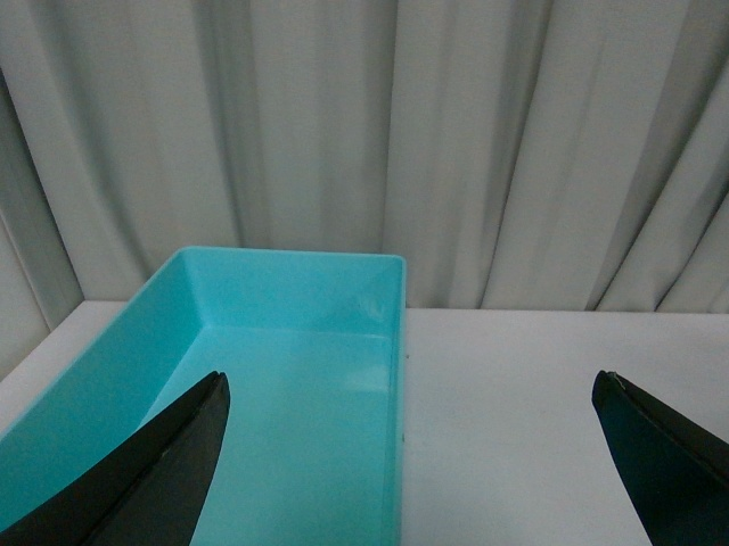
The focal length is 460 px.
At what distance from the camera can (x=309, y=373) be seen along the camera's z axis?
0.464m

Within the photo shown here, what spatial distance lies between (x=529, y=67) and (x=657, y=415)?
41.5cm

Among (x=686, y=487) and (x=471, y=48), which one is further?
(x=471, y=48)

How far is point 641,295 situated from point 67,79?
66.7 cm

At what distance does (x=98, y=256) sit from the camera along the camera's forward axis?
0.537m

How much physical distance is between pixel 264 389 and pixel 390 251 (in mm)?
205

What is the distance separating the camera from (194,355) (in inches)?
19.11

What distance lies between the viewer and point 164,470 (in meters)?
0.073

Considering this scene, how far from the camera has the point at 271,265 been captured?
1.576 ft

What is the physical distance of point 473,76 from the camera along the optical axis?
41.2 centimetres

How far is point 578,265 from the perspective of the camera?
20.62 inches

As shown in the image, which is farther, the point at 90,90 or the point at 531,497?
the point at 90,90

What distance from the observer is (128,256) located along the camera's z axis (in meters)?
0.535

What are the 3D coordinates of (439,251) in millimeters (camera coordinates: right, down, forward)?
(87, -32, 527)

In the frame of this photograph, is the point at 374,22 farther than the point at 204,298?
No

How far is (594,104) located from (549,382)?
0.272m

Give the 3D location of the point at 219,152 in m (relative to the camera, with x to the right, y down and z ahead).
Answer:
(-0.146, -0.127, 0.456)
